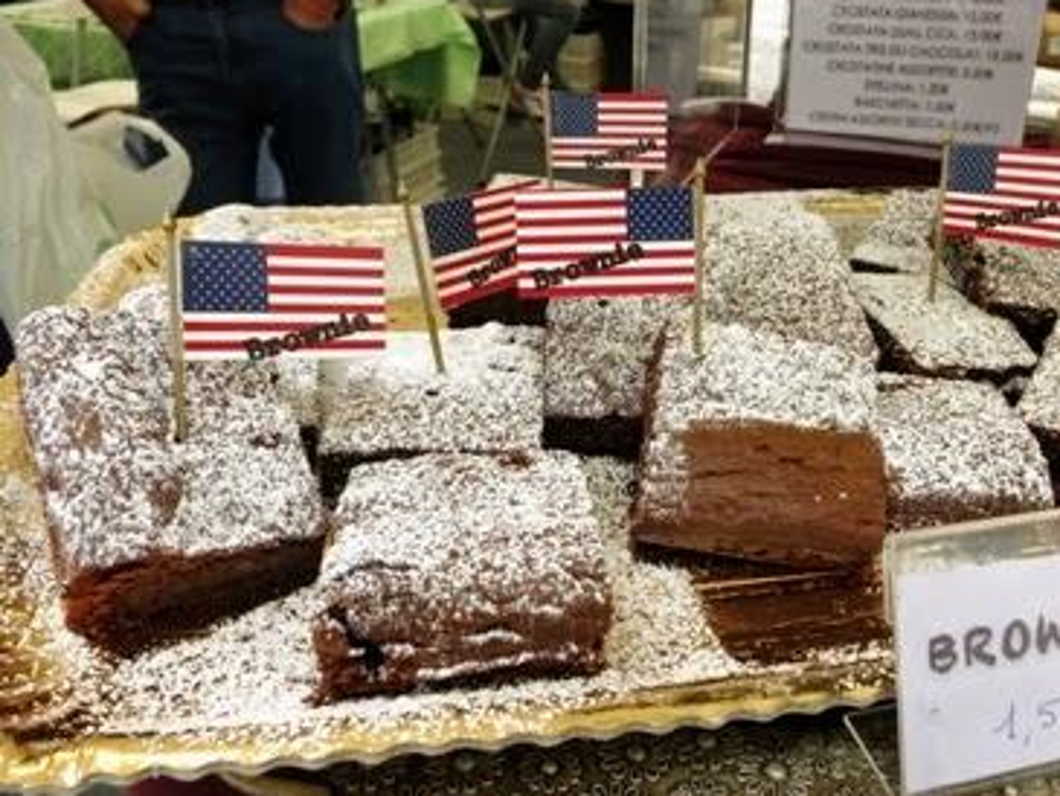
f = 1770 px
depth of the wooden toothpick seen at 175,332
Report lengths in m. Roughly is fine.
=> 0.51 metres.
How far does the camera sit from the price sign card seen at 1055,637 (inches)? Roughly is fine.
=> 17 inches.
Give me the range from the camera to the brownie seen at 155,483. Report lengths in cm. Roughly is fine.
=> 50 centimetres.
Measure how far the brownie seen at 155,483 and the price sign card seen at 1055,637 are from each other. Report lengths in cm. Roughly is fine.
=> 25 centimetres.
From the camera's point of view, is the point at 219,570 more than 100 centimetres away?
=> No.
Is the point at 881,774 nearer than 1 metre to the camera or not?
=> Yes.
